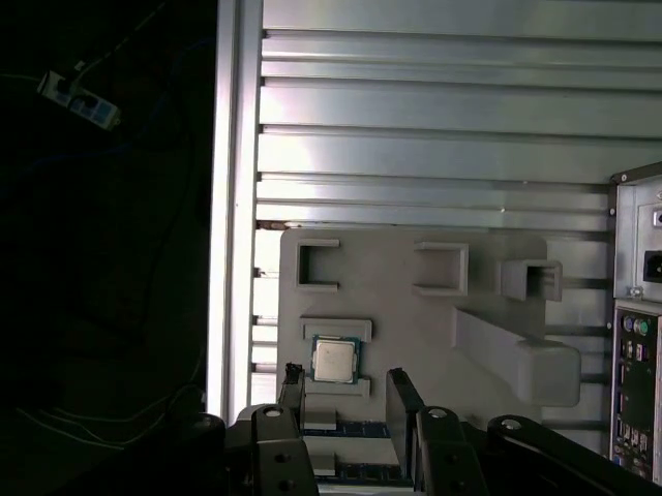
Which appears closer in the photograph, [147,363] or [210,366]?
[210,366]

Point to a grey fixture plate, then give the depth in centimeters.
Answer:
(414,326), 33.2 centimeters

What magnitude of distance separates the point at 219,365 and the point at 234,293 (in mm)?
60

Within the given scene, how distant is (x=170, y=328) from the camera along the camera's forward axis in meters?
1.18

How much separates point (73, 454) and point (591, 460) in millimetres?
1472

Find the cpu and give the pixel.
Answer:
(333,360)

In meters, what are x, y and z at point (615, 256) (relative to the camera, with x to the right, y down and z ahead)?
(0.232, 0.001, 0.328)

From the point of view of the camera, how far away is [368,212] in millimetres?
339

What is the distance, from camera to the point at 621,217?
0.33 metres

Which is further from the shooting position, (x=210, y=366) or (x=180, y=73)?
(x=180, y=73)

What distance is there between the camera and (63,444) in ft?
3.93

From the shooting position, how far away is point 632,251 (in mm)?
322

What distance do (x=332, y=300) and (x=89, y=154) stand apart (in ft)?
3.75

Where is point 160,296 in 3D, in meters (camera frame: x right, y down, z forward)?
(-0.486, 0.116, 1.181)

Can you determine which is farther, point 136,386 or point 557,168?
point 136,386

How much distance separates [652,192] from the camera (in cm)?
30.8

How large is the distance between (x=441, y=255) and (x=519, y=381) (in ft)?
0.48

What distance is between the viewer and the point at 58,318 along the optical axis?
1.18 metres

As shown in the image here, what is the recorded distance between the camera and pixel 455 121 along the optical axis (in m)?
0.34
